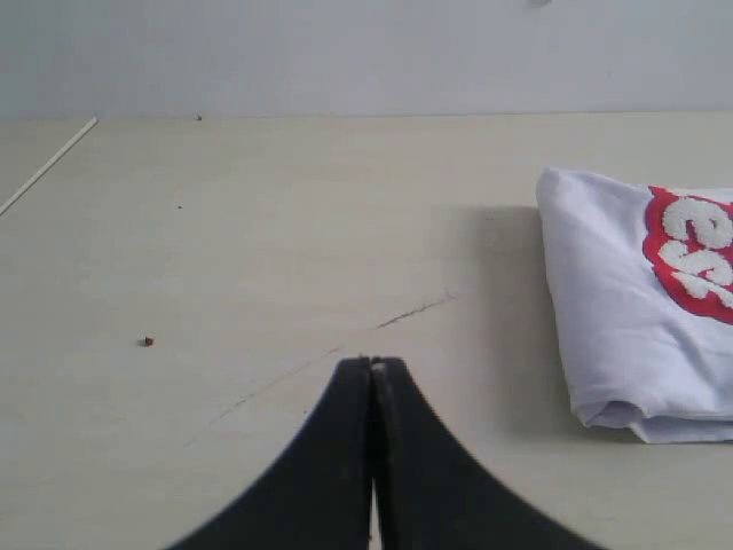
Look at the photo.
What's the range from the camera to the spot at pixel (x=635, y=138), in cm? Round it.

59 cm.

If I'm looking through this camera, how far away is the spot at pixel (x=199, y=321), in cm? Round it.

39 cm.

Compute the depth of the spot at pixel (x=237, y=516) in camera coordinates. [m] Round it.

0.06 m.

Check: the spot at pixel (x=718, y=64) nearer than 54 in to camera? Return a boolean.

True

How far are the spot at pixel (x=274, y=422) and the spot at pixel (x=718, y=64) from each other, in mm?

603 mm.

